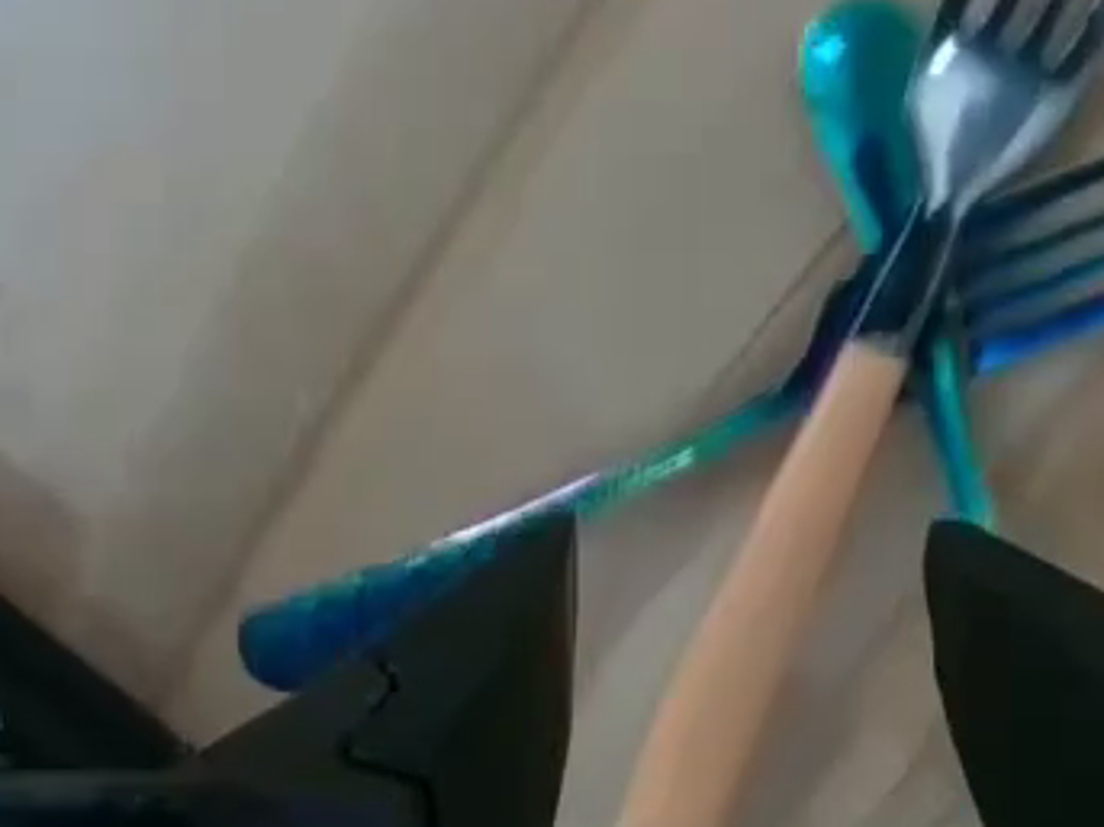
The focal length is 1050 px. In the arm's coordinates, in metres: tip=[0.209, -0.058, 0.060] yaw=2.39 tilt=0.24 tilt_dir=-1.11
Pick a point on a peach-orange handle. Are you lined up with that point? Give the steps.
Peach-orange handle: at (690, 761)
Where the gripper would land: (811, 392)
Offset right in the picture ≈ -0.018 m
Offset up in the picture ≈ -0.067 m
Picture right, in the arm's axes = (cos(yaw), sin(yaw)) = (cos(2.39), sin(2.39)) = (-0.731, 0.683)
Picture up, in the arm's axes = (-sin(yaw), cos(yaw)) = (-0.683, -0.731)
Move = offset right * picture right + offset up * picture up = -0.018 * (-0.731, 0.683) + (-0.067) * (-0.683, -0.731) = (0.059, 0.037) m
Goal = tip + move = (0.209, -0.058) + (0.059, 0.037) = (0.268, -0.021) m
Distance to move = sqrt(0.059^2 + 0.037^2) = 0.070 m
Lined up (within 0.02 m)? 0.070 >= 0.02, so no
